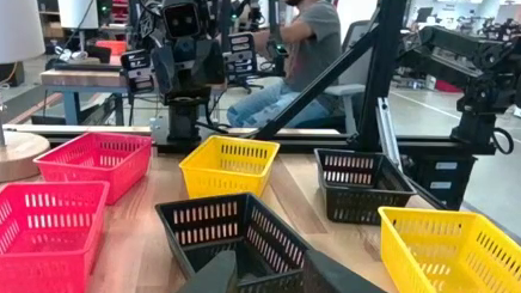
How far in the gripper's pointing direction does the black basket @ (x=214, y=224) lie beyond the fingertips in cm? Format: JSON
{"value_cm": 31.9}
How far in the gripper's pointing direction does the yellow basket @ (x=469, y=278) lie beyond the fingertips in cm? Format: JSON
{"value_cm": 25.9}
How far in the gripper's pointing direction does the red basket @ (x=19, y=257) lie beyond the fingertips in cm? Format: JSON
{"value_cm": 18.8}
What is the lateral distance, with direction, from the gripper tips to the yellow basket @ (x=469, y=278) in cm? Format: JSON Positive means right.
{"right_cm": 23.1}
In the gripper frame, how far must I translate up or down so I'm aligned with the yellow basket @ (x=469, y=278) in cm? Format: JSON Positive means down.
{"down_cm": 15.8}
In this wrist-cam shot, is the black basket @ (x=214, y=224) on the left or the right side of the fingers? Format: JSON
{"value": "left"}
